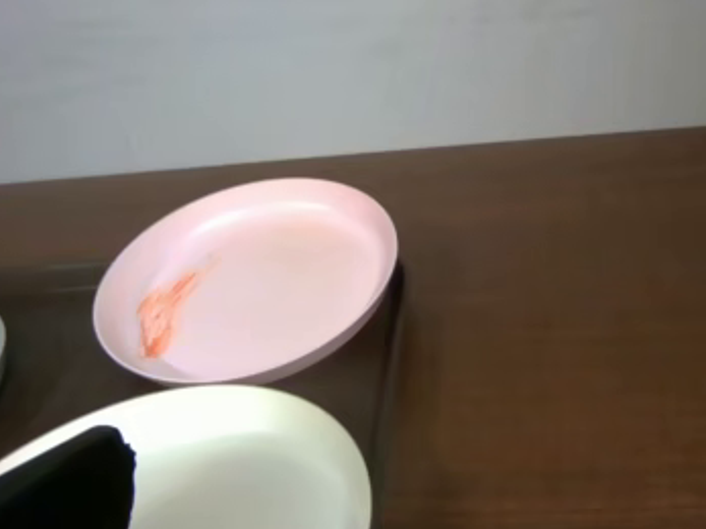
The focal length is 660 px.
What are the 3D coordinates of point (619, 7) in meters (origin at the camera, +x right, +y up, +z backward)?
(0.225, 0.218, -0.521)

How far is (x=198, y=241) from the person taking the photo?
49.4cm

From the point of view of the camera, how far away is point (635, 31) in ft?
1.736

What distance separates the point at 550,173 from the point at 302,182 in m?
0.213

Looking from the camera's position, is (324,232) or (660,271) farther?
(324,232)

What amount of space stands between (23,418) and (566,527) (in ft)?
0.993

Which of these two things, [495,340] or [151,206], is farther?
[151,206]

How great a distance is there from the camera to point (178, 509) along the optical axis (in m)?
0.318

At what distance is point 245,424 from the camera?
1.091 feet

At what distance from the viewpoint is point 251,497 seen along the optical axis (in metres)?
0.312

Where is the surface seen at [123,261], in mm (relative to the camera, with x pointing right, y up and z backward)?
(-150, 3, -464)

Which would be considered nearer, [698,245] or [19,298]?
[698,245]

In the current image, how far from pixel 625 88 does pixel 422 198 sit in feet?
0.693

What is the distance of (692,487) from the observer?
0.273 m

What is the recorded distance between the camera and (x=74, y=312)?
1.625ft

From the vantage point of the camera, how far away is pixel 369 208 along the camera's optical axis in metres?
0.468

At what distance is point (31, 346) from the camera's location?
0.467 meters

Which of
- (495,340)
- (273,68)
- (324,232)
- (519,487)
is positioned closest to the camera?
(519,487)

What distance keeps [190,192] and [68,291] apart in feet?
0.519

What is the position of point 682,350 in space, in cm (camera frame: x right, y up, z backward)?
(18.0, -4.8, -34.3)

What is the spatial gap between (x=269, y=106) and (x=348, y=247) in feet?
0.707

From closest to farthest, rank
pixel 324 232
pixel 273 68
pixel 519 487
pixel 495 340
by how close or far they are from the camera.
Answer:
pixel 519 487 → pixel 495 340 → pixel 324 232 → pixel 273 68

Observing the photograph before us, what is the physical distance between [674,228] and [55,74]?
1.821 ft
